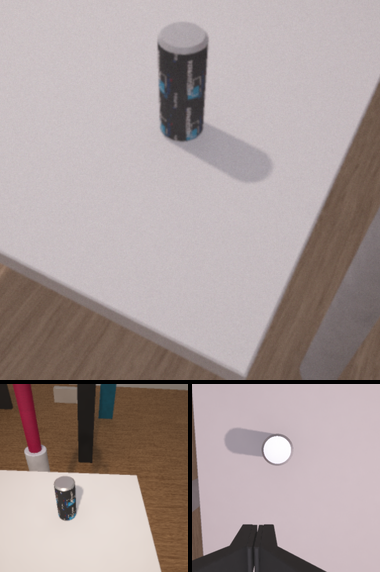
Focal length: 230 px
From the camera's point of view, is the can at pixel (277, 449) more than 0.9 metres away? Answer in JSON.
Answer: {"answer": false}
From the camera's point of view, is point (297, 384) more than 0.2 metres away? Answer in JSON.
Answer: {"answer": true}
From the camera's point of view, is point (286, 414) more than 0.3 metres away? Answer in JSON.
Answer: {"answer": true}
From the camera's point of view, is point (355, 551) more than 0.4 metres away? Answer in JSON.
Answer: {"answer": true}
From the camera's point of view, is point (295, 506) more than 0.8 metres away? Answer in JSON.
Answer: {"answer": false}
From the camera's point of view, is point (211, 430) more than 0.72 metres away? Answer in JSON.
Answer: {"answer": false}
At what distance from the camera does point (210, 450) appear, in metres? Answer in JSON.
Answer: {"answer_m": 0.511}
